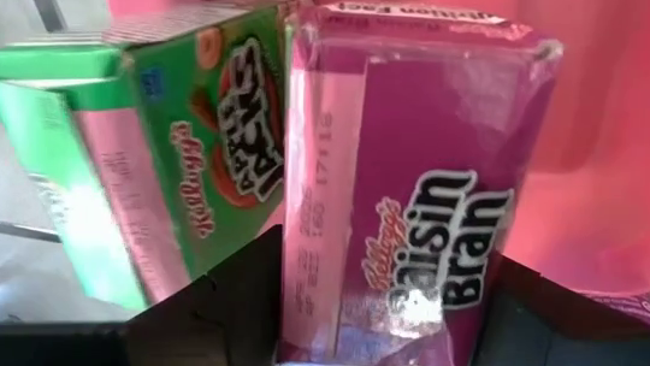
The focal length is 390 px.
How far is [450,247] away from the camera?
7.1 centimetres

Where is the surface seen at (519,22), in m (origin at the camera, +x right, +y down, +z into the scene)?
(0.079, -0.065, 0.155)

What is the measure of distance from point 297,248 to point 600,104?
0.511 feet

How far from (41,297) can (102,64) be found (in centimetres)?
263.3

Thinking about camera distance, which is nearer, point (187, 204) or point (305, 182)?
point (305, 182)

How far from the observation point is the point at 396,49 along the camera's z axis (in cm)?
6.0

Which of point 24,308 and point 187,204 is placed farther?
point 24,308

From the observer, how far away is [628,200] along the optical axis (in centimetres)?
14.6

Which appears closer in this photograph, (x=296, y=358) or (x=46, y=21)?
(x=296, y=358)

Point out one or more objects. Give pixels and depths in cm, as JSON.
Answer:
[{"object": "purple Raisin Bran carton", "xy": [401, 183], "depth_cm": 6.8}]

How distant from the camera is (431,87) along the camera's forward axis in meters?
0.062

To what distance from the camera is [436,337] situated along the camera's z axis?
7.8 cm

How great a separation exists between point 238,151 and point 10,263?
100.90 inches

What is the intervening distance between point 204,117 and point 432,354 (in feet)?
0.243

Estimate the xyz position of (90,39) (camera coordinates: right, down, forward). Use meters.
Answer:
(-0.052, -0.032, 0.085)

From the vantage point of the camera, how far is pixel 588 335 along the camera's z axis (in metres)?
0.054

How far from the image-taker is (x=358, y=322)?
0.256ft

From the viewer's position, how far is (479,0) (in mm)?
155
